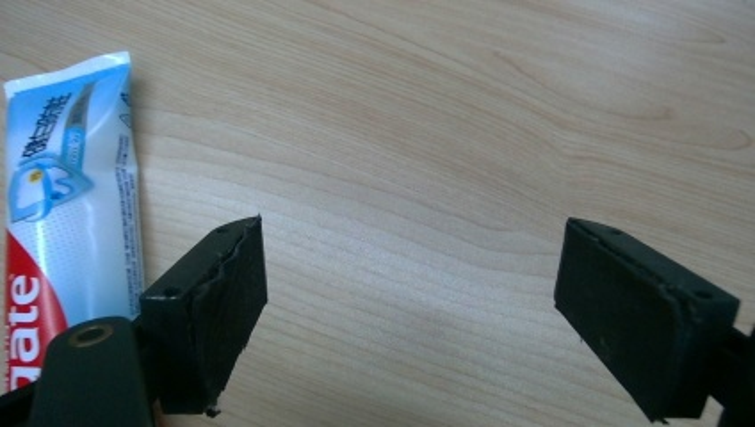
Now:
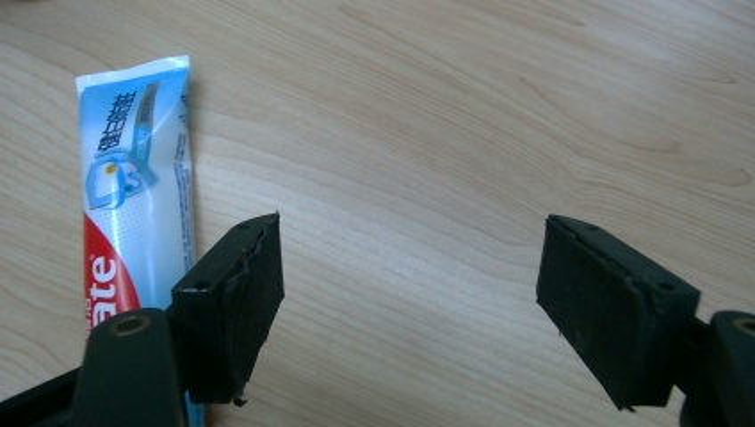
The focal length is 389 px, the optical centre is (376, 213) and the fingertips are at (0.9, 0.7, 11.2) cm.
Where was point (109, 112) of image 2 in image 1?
[39, 116]
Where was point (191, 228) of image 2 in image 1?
[136, 238]
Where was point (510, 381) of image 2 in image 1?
[507, 383]
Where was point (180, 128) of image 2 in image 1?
[121, 130]
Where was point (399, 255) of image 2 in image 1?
[374, 251]
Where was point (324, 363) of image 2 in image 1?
[294, 379]
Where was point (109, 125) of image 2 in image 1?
[37, 129]
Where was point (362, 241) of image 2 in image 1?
[331, 238]
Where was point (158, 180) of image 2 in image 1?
[95, 186]
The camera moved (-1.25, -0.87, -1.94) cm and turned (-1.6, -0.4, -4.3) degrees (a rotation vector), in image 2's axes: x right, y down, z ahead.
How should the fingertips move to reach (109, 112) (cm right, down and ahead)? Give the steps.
In image 1: (39, 116)
Lens distortion: small
With the camera's turn undone = (39, 116) rotated by (1.6, 0.4, 4.3) degrees = (50, 80)
Parallax in x = 50 - 109 = -59 px
Pixels from centre = 50 - 376 = -326 px
Depth = (focal length × move right - pixels from centre × move ahead) / parallax = (389 × (-1.25) - (-326) × (-1.94)) / (-59) = (-486.25 - 632.44) / (-59) = -1118.69 / (-59) = 19.0 cm
Right of the camera ≈ -13.2 cm
Down from the camera ≈ -5.0 cm
From the fingertips = (right, down, depth) - fingertips = (-13.2, -5.0, 19.0) - (0.9, 0.7, 11.2) = (-14.1, -5.7, 7.8) cm
Between the fingers? no
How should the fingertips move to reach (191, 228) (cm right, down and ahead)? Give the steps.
In image 1: (136, 238)
Lens distortion: small
With the camera's turn undone = (136, 238) rotated by (1.6, 0.4, 4.3) degrees = (139, 209)
Parallax in x = 139 - 191 = -52 px
Pixels from centre = 139 - 376 = -237 px
Depth = (focal length × move right - pixels from centre × move ahead) / parallax = (389 × (-1.25) - (-237) × (-1.94)) / (-52) = (-486.25 - 459.78) / (-52) = -946.03 / (-52) = 18.2 cm
Right of the camera = (x - centre x) × depth / focal length = (191 - 376) × 18.2 / 389 = -8.7 cm
Down from the camera = (y - centre y) × depth / focal length = (228 - 213) × 18.2 / 389 = 0.7 cm
From the fingertips = (right, down, depth) - fingertips = (-8.7, 0.7, 18.2) - (0.9, 0.7, 11.2) = (-9.6, 0.0, 7.0) cm
Between the fingers? no
